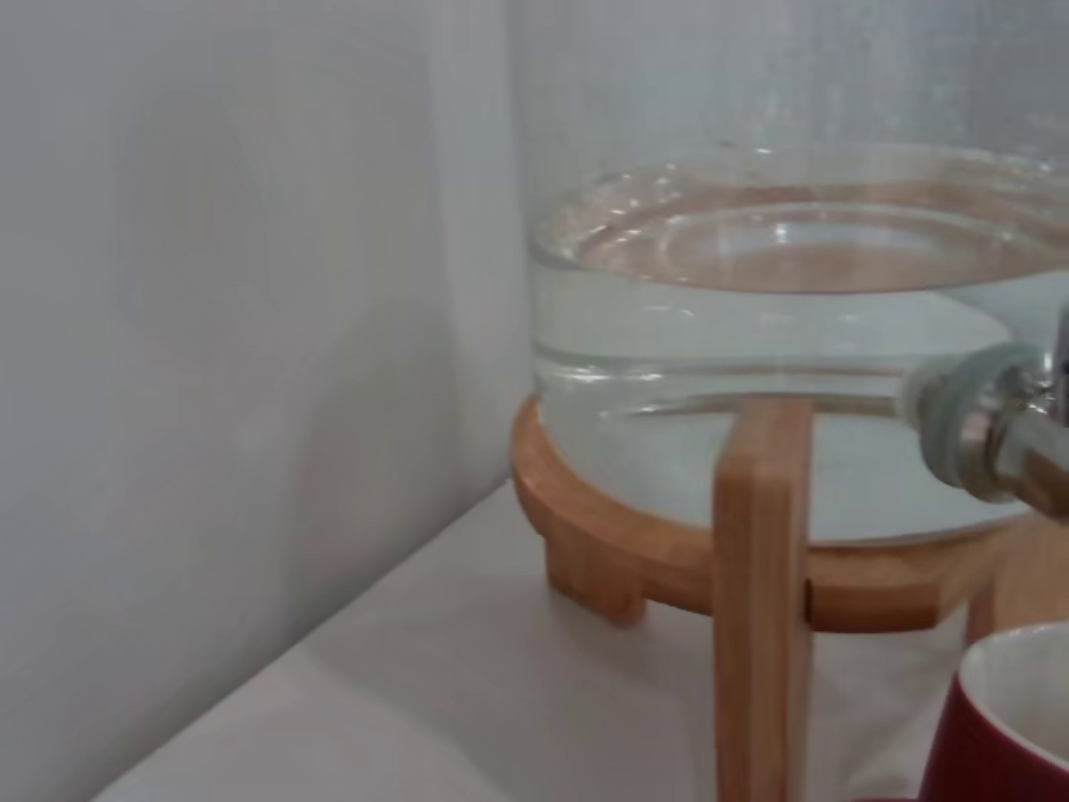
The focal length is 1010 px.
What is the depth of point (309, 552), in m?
0.374
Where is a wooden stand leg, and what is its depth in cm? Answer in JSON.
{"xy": [762, 472], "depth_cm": 17.4}
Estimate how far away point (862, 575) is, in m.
0.208
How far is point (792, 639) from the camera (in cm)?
19.4
